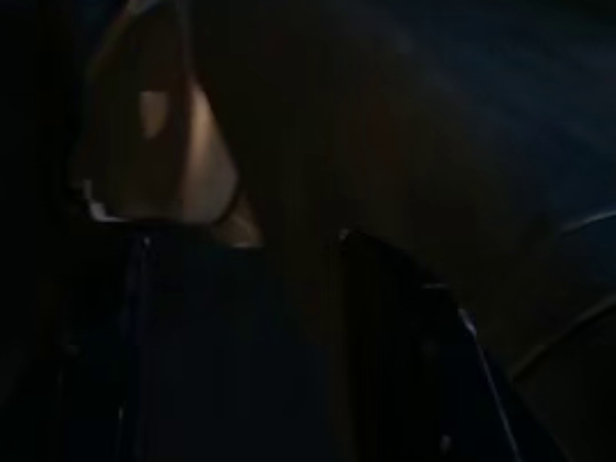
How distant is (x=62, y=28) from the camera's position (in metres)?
0.601

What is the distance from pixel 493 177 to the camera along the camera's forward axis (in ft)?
0.447

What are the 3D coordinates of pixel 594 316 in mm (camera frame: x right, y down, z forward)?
(34, 10, 118)

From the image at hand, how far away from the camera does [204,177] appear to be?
1.011 feet

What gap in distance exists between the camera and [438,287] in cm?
9.7

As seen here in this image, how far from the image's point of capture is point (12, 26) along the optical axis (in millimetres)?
595

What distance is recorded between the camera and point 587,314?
0.118 metres

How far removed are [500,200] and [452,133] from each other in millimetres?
16

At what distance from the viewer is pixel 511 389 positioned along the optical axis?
0.281ft

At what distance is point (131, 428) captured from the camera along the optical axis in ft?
0.257

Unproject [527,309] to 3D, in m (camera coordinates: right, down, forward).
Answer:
(0.028, 0.010, 0.125)

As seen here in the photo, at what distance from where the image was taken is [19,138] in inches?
24.33

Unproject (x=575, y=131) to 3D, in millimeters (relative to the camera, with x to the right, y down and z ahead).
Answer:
(38, -15, 140)
